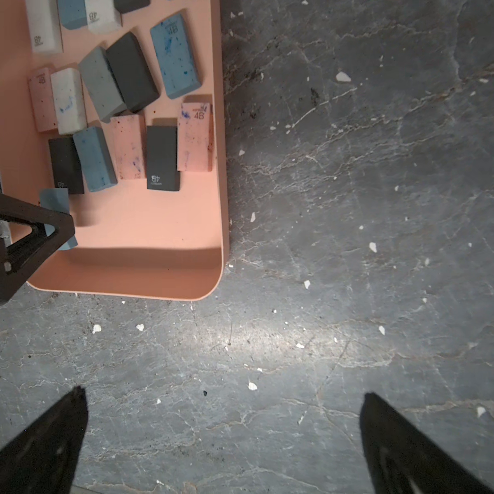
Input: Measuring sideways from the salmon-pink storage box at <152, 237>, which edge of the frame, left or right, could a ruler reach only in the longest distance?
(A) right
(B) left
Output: A
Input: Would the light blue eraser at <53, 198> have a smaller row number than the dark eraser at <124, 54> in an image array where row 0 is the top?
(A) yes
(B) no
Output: B
